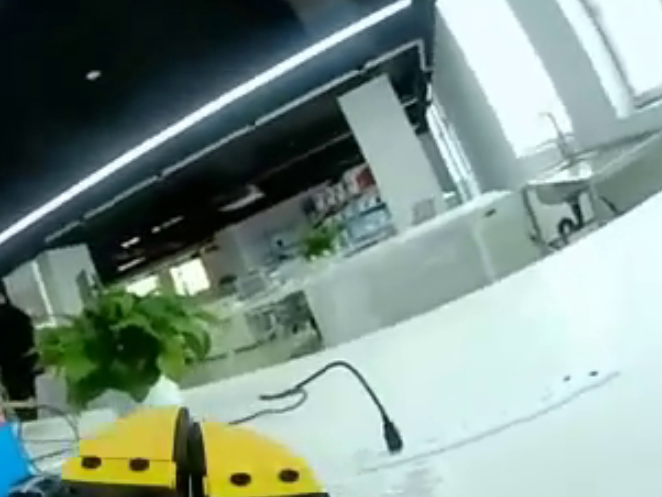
How far is point (291, 339) located from point (309, 383), in meters? Digits only. 3.42
Based on this photo, what's the distance between point (225, 366) and point (506, 38), in meters? Digits only. 3.56
What's the range from the camera to point (575, 3), in meters? Digits only. 1.76
Less than 4 metres from the camera: is that where point (504, 260) is? True or false? true
From this vantage point, how far off is point (309, 383), in meters? Digits only. 0.88
Need to know if point (506, 38) is further from the camera than point (291, 339). True or false? false
